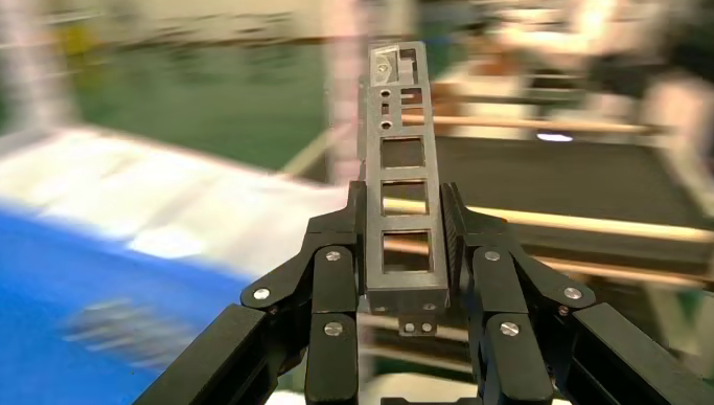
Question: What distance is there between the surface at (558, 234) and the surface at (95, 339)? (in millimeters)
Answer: 954 millimeters

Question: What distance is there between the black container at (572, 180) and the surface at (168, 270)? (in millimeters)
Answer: 1202 millimeters

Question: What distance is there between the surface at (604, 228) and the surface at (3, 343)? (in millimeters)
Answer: 1056 millimeters

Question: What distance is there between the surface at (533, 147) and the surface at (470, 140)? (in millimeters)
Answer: 218 millimeters

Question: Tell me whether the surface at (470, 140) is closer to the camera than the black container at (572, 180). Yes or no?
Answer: no

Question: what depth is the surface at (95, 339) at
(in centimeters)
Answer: 38.9 centimeters

